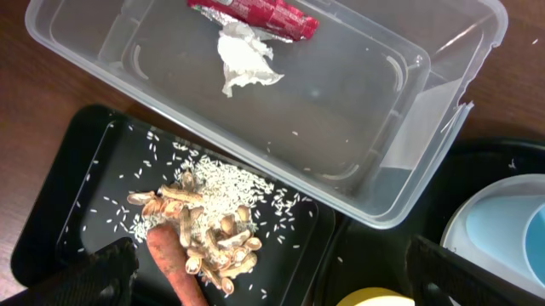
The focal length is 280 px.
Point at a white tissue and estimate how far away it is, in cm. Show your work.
Position in the image: (243, 59)
Edges: (233, 21), (252, 83)
Apparent size = √((252 − 233)² + (83 − 21)²) = 65 px
Real size ≈ 6.3 cm
Depth = focal length × real size ÷ apparent size = 280 × 6.3 ÷ 65 = 27.1 cm
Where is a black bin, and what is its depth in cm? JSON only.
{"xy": [86, 195], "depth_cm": 30.1}
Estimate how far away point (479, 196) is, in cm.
28.2
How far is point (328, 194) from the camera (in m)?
0.198
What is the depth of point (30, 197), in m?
0.305
